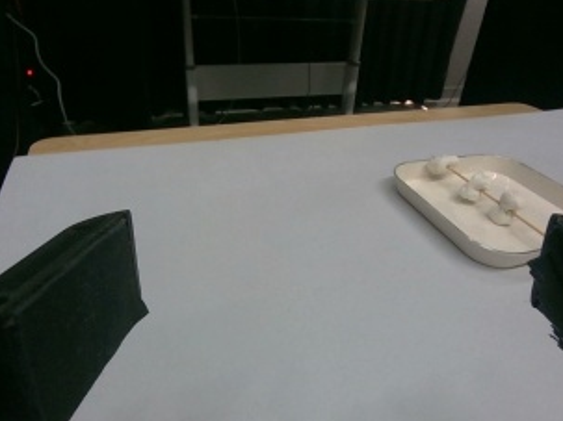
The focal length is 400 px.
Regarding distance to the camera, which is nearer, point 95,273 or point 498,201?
point 95,273

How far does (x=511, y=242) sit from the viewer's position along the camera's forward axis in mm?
312

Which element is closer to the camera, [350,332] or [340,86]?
[350,332]

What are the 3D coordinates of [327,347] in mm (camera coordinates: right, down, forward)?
(26, 76, 221)

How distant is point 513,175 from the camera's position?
404mm

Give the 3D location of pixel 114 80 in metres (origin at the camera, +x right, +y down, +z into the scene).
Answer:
(-0.663, -0.518, 1.619)

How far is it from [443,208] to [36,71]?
1.731 m

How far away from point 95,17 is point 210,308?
63.50 inches

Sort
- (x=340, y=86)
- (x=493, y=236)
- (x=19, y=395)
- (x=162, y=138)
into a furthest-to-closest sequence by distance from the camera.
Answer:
(x=340, y=86) → (x=162, y=138) → (x=493, y=236) → (x=19, y=395)

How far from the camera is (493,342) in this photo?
229 millimetres

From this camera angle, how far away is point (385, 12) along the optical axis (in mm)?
2191

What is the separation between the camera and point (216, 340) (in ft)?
0.730

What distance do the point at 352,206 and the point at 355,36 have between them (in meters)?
1.614

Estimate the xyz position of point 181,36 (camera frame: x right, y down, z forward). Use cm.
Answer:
(-40.0, -70.1, 162.4)

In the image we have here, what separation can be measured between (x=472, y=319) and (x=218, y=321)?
0.155 m

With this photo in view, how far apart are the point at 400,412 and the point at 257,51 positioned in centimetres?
192.7

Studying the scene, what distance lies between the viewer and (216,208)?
336mm

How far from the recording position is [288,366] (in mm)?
210

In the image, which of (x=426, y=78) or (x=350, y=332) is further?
(x=426, y=78)

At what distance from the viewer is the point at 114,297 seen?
0.081 metres

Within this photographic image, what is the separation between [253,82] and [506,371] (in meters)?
1.741

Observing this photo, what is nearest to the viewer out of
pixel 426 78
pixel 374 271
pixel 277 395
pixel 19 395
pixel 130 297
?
pixel 19 395

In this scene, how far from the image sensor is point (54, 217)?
31.3 centimetres
